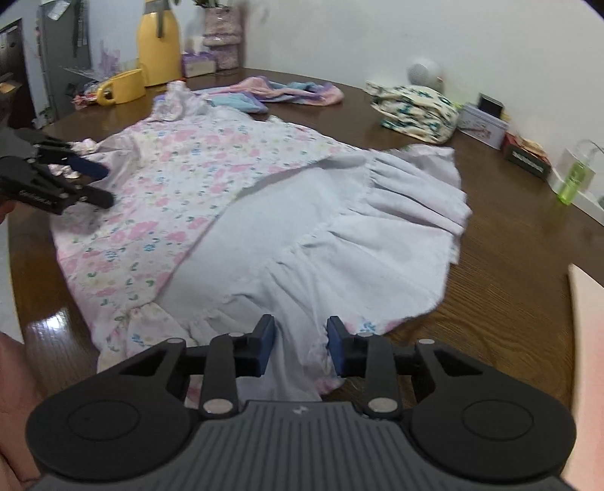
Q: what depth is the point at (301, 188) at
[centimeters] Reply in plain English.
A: The point at (301, 188) sits 26.2 centimeters from the camera.
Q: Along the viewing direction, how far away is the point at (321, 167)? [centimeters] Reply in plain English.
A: Seen from the camera, the point at (321, 167) lies at a depth of 28.8 centimeters.
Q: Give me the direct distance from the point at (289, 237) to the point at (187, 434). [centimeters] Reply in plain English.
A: A straight line from the point at (289, 237) to the point at (187, 434) would be 18.2 centimeters long.
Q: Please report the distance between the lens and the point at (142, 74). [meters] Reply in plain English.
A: In this image, the depth of the point at (142, 74) is roughly 0.544 meters.
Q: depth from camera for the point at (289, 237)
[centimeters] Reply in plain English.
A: Along the camera's viewing axis, the point at (289, 237) is 21.9 centimeters out.
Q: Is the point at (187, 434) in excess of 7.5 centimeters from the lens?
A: Nope.
